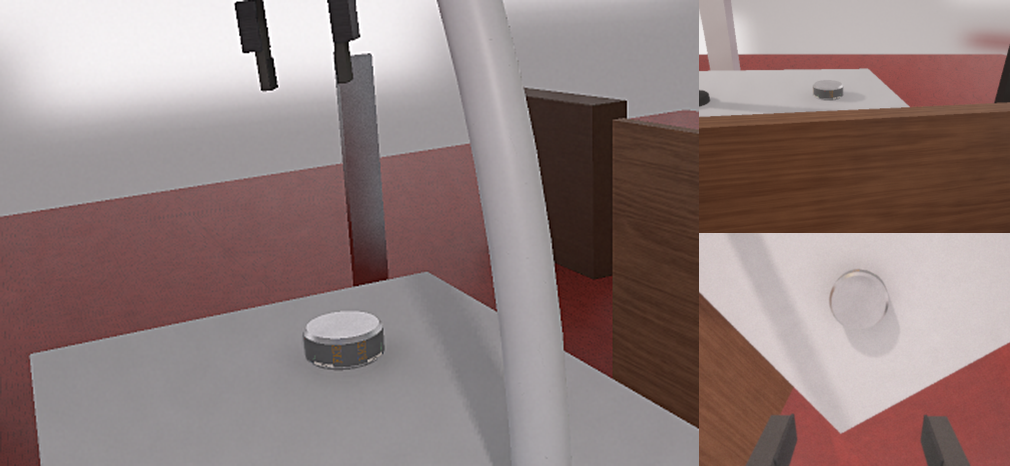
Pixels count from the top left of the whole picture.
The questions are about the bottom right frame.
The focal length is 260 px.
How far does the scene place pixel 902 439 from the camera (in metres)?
1.457

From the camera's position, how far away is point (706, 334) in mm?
802

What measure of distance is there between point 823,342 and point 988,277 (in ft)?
0.890

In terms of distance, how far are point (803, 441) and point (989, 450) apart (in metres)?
1.089

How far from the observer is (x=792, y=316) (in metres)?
0.417

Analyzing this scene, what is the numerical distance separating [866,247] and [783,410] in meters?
1.229

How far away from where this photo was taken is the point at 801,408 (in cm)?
140.6

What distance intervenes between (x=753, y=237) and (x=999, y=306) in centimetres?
37.5

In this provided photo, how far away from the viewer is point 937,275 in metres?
0.375

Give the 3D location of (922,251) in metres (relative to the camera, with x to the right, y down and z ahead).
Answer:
(0.096, -0.138, 0.363)

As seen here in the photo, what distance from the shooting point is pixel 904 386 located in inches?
18.18

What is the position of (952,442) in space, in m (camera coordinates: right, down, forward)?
(0.044, 0.042, 0.113)

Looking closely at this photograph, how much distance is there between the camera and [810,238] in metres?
0.366

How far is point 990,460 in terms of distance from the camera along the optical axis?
1.489 m

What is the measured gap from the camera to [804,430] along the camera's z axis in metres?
1.474

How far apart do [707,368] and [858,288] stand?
58.2 cm

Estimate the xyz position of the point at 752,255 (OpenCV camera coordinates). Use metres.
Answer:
(-0.149, -0.136, 0.381)
